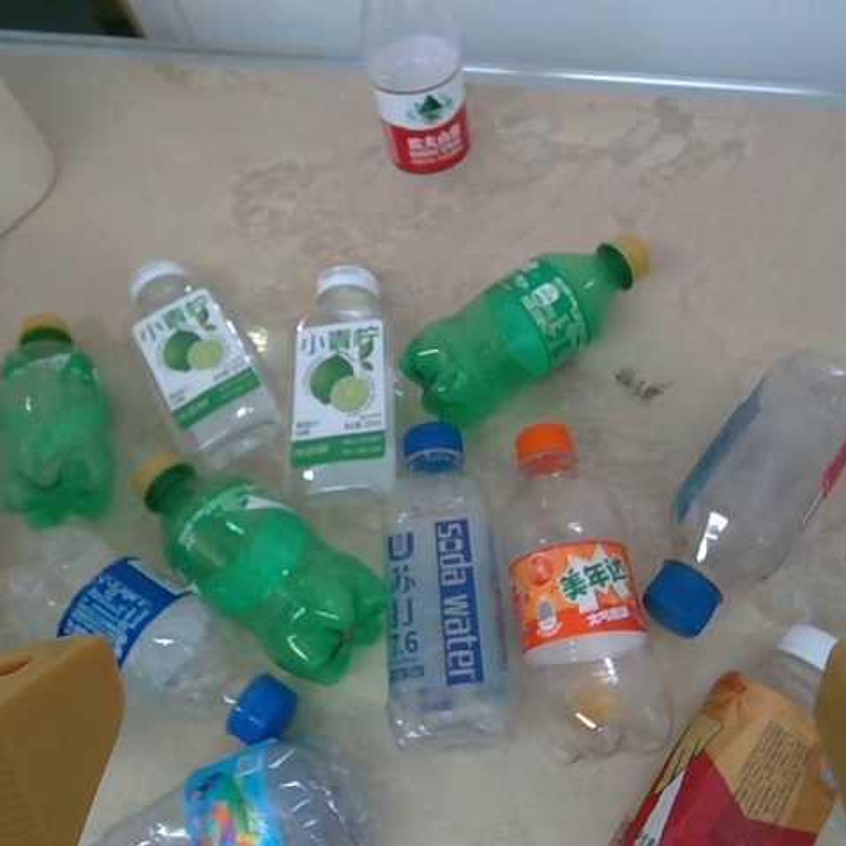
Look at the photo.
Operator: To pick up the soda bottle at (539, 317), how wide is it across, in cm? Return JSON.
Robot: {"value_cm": 5.8}
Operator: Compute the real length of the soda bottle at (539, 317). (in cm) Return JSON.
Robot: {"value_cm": 15.9}
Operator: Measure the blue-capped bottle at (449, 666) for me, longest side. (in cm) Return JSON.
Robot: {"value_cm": 15.9}
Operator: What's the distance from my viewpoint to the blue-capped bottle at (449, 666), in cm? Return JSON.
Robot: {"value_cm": 29.4}
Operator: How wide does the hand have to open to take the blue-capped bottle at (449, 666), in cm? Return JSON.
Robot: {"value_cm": 5.0}
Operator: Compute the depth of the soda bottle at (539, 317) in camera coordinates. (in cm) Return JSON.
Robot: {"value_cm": 38.0}
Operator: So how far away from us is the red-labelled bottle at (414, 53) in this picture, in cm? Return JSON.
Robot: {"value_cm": 43.1}
